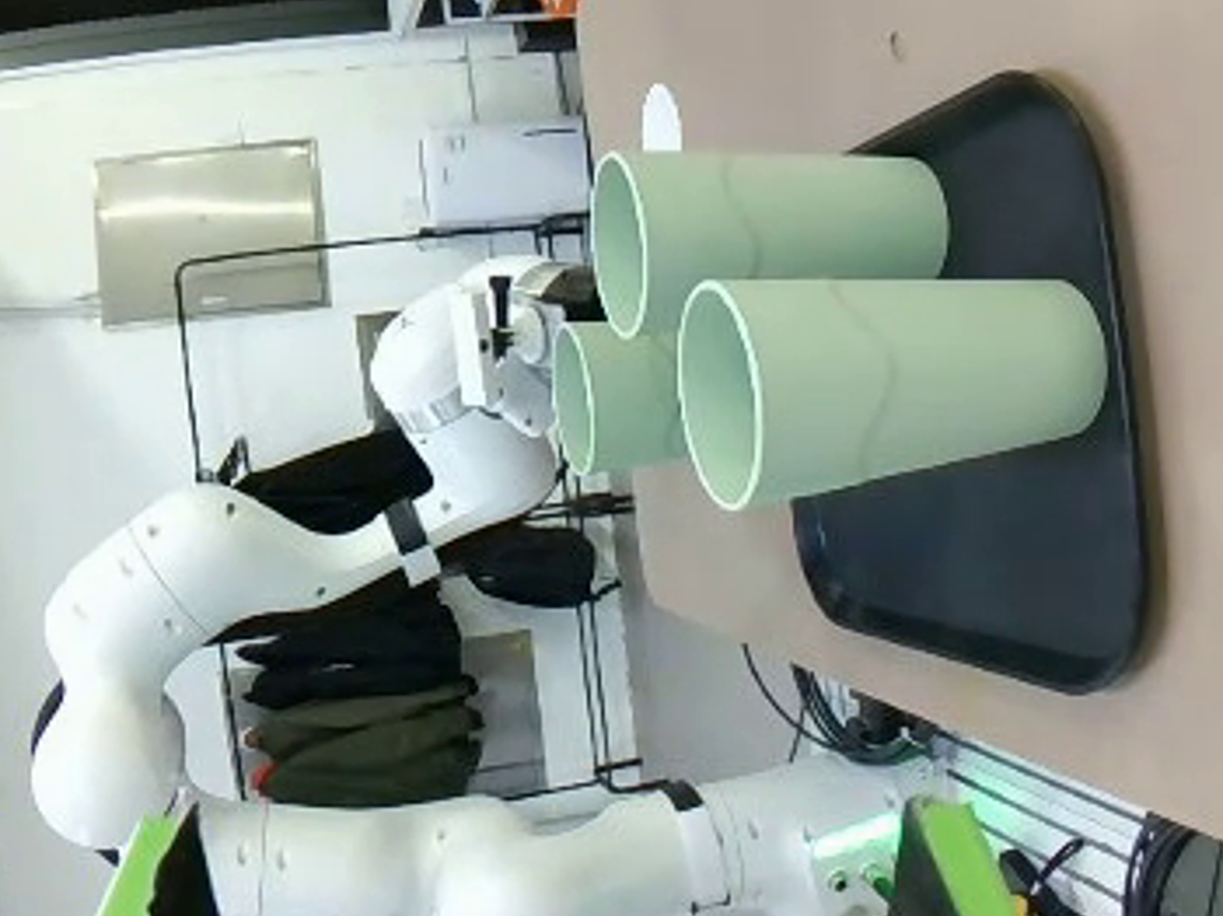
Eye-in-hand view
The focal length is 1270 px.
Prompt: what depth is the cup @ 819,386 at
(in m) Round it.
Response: 0.43

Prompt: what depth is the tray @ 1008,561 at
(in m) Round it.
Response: 0.57

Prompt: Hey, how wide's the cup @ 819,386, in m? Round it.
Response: 0.07

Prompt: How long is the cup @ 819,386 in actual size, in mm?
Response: 172

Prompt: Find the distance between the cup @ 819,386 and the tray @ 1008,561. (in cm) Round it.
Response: 20

